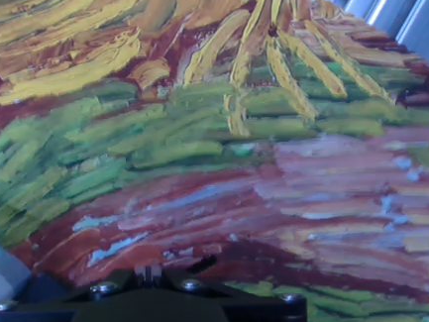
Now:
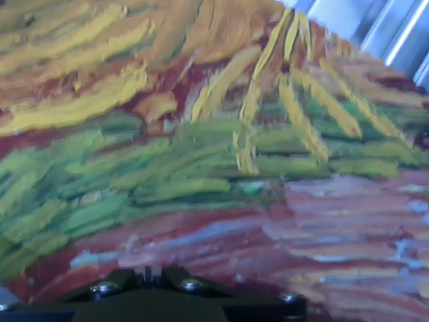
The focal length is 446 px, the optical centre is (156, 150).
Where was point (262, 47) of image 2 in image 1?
[249, 10]
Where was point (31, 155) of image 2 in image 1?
[31, 123]
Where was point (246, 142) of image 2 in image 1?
[236, 104]
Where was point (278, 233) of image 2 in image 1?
[270, 193]
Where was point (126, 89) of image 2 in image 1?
[120, 56]
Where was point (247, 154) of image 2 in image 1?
[237, 116]
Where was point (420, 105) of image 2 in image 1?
[401, 64]
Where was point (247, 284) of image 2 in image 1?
[240, 244]
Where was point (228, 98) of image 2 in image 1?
[218, 62]
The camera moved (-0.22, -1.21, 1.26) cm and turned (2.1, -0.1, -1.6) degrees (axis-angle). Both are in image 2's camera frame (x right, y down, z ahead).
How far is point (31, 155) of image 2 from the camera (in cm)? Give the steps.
Match in image 1: (31, 123)
Lens distortion: small
With the camera's turn undone = (31, 123) rotated by (-2.1, 0.1, 1.6) degrees = (33, 136)
Shift in y = 136 - 155 = -19 px
Pixels from centre = 136 - 150 = -14 px
Depth = (focal length * move down - pixels from centre * move ahead) / shift = (446 * (-1.21) - (-14) * 1.26) / (-19) = (-539.66 - (-17.64)) / (-19) = -522.02 / (-19) = 27.5 cm
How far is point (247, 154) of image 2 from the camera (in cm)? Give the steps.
Match in image 1: (237, 116)
Lens distortion: small
With the camera's turn undone = (237, 116) rotated by (-2.1, 0.1, 1.6) degrees = (238, 135)
Shift in y = 135 - 154 = -19 px
Pixels from centre = 135 - 150 = -15 px
Depth = (focal length * move down - pixels from centre * move ahead) / shift = (446 * (-1.21) - (-15) * 1.26) / (-19) = (-539.66 - (-18.9)) / (-19) = -520.76 / (-19) = 27.4 cm
